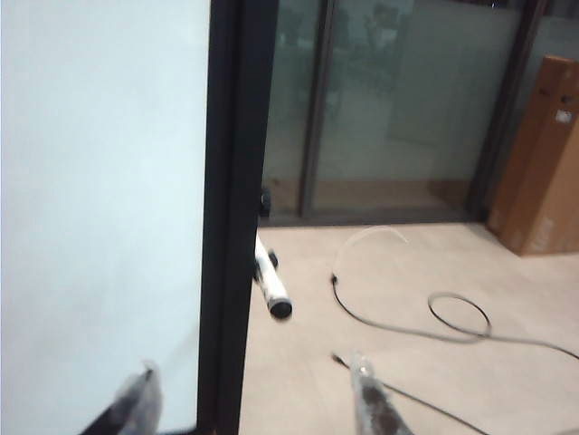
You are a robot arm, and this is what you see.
Query: Out of the whiteboard @ (91, 181) and the cardboard box @ (543, 163), which one is the farther away?
A: the whiteboard B: the cardboard box
Result: B
Query: Depth order question: does the point at (423, 62) come after the point at (153, 187) going away from the camera?
A: Yes B: No
Result: A
Query: Give the depth of the point at (524, 146) relative to the camera.
A: 1.28 metres B: 0.41 metres C: 2.27 metres D: 0.72 metres
Result: C
